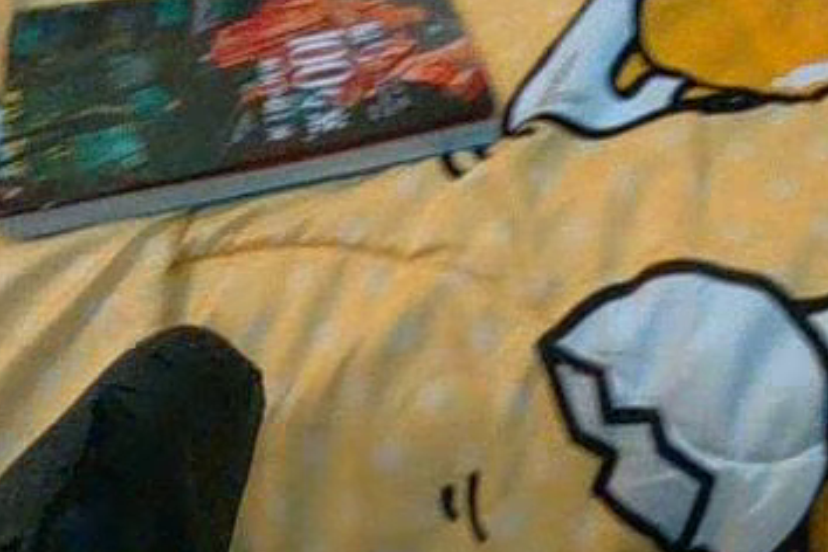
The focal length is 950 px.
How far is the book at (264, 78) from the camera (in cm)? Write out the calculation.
Real size ≈ 19.4 cm
Opposite edges: (4, 128), (469, 39)
Size in pixels = √((469 − 4)² + (128 − 39)²) = 473 px
Distance = focal length × real size ÷ size in pixels = 950 × 19.4 ÷ 473 = 39.0 cm
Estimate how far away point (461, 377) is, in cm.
33.7
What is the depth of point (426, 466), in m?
0.338
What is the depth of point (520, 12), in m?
0.430
